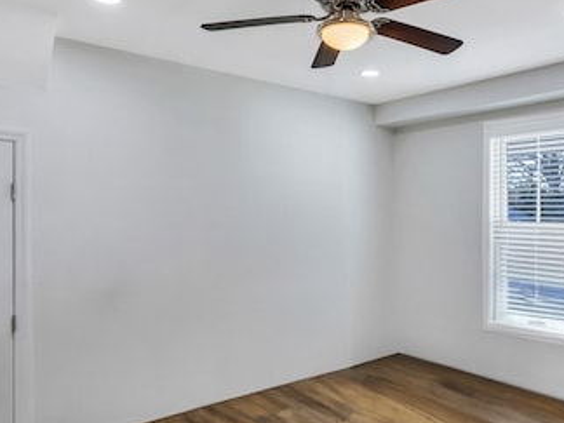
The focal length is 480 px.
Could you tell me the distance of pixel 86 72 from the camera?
123 inches

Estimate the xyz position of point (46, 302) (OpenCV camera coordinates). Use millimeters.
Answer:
(-1391, 542, 2979)

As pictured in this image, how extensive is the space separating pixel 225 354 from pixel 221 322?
0.80 ft

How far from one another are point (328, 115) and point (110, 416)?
9.46ft

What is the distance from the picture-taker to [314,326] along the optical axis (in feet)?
13.7

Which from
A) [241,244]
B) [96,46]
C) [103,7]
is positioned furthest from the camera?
[241,244]

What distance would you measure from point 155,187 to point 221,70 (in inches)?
39.3

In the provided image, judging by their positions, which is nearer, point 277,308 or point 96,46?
point 96,46

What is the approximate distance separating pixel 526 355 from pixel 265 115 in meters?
2.86

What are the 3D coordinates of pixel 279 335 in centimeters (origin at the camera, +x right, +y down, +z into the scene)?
(0, 103, 396)

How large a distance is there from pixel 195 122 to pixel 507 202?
2610 millimetres

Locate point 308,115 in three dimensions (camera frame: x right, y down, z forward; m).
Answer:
(0.26, -0.83, 4.13)

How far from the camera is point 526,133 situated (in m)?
3.69

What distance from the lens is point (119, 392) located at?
323 cm

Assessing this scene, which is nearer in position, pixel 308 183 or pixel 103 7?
pixel 103 7

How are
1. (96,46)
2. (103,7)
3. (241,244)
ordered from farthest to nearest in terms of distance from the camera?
(241,244), (96,46), (103,7)

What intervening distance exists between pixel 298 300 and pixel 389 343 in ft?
4.27

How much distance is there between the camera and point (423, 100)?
4141 millimetres

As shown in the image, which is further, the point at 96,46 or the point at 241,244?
the point at 241,244

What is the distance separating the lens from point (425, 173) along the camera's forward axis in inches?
176

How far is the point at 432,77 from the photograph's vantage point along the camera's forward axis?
3.62 meters

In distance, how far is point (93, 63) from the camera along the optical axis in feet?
10.3

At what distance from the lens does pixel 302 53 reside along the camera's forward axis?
3140 mm
